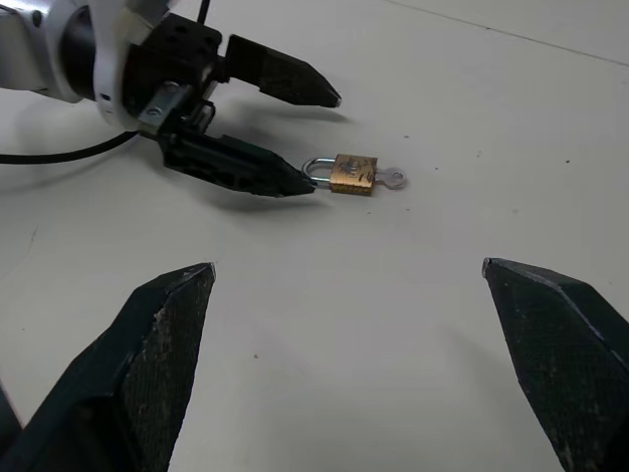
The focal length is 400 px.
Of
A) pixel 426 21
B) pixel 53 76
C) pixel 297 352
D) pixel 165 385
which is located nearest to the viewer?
pixel 165 385

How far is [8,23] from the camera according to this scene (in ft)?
0.57

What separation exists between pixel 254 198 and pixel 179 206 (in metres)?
0.04

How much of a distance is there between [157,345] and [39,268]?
7.00 inches

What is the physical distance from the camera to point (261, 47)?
0.23m

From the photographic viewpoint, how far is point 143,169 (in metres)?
0.24

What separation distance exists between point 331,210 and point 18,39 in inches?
6.60

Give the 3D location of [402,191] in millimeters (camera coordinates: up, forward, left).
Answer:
(24, 212, -47)

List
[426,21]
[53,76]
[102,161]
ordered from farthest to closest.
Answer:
[426,21] → [102,161] → [53,76]

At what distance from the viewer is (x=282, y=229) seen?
7.97 inches

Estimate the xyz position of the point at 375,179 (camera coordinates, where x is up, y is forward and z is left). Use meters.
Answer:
(0.031, 0.218, -0.033)

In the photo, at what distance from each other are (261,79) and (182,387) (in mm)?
206

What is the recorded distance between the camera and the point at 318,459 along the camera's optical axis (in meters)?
0.11

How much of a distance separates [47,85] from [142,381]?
0.20 metres

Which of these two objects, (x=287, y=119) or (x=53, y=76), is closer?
(x=53, y=76)

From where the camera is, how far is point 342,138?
0.24 meters

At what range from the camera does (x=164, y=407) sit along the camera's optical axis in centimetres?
6.9

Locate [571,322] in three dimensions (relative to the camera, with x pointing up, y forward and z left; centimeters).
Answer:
(-1.5, 6.9, -4.5)

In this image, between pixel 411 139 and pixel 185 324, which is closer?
pixel 185 324

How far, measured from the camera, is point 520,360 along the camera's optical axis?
8.6 centimetres

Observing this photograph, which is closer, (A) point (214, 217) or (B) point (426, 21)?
(A) point (214, 217)

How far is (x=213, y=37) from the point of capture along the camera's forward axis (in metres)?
0.21

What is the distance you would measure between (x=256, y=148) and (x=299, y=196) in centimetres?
3.7
